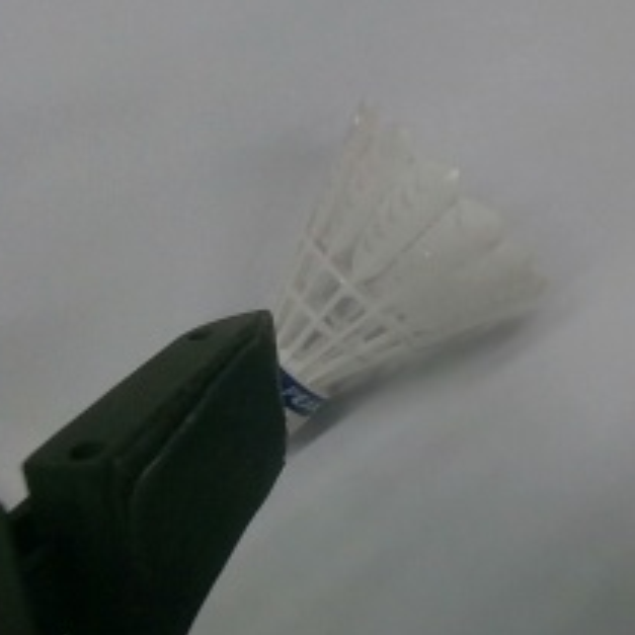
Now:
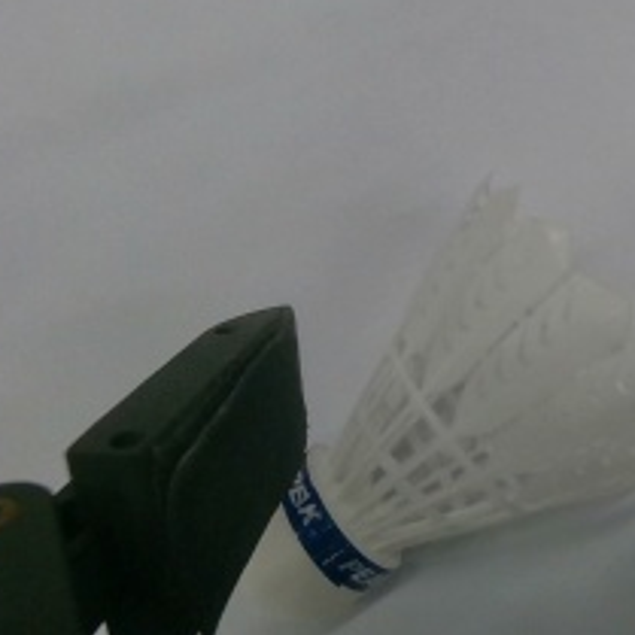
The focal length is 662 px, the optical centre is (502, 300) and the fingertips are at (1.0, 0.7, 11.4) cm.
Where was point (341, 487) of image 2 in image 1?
[289, 350]
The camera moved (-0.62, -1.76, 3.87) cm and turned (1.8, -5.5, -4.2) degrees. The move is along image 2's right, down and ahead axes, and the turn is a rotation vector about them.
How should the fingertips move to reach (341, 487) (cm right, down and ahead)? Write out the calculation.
Same point in image 1: (289, 350)
Lens distortion: small
Without the rotation = (289, 350) rotated by (-1.8, 5.5, 4.2) degrees = (353, 356)
Shift in y = 356 - 487 = -131 px
Pixels from centre = 356 - 300 = 56 px
Depth = (focal length · move down - pixels from centre · move ahead) / shift = (662 · (-1.76) - 56 · 3.87) / (-131) = (-1165.12 - 216.72) / (-131) = -1381.84 / (-131) = 10.5 cm
Right of the camera = (x - centre x) · depth / focal length = (341 - 502) · 10.5 / 662 = -2.6 cm
Down from the camera = (y - centre y) · depth / focal length = (487 - 300) · 10.5 / 662 = 3.0 cm
Offset = (right, down, depth) - fingertips = (-2.6, 3.0, 10.5) - (1.0, 0.7, 11.4) = (-3.6, 2.3, -0.9) cm
Between the fingers? no
